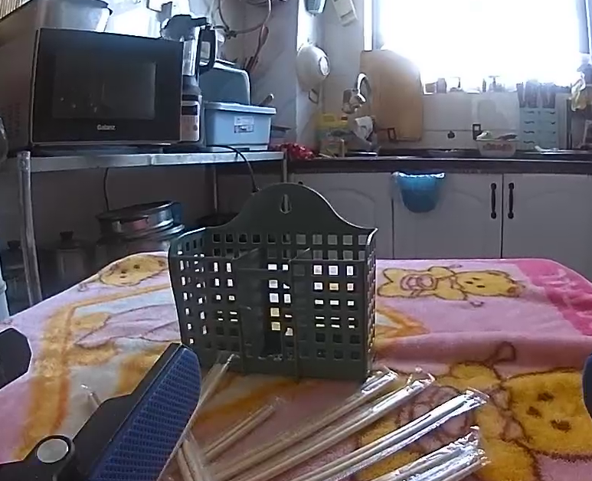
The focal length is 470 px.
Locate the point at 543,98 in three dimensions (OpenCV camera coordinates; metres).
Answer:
(1.117, -0.660, 1.876)

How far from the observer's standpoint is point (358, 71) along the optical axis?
225.9cm

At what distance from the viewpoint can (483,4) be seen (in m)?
2.022

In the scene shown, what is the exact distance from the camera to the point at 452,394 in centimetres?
34.2

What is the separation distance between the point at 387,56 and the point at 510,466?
7.288 feet

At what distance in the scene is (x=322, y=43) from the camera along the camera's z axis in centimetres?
229.3

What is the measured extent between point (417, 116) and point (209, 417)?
2.061 m

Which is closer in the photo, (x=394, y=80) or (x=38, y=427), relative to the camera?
(x=38, y=427)

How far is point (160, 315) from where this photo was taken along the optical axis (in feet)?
1.898

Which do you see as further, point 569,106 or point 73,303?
point 569,106

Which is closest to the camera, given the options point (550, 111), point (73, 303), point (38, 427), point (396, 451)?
point (396, 451)

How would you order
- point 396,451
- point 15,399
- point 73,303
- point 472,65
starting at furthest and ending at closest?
1. point 472,65
2. point 73,303
3. point 15,399
4. point 396,451

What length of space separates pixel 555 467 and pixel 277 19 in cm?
220.8

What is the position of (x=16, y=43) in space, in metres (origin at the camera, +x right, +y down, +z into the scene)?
(-0.689, -0.441, 0.902)

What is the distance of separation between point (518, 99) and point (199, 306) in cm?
200.8

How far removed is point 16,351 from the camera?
0.163m

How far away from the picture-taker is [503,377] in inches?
14.13

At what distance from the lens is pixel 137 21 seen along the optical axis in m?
1.550

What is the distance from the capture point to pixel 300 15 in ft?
6.804

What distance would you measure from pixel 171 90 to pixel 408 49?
5.098ft

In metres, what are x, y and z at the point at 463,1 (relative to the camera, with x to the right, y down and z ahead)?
(0.810, -1.224, 2.066)

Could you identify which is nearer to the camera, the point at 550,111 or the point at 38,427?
the point at 38,427

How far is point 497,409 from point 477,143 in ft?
6.018
